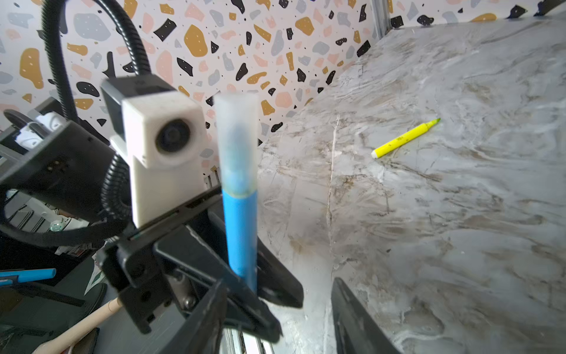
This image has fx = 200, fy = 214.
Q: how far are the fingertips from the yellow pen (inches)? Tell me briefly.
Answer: roughly 14.3 inches
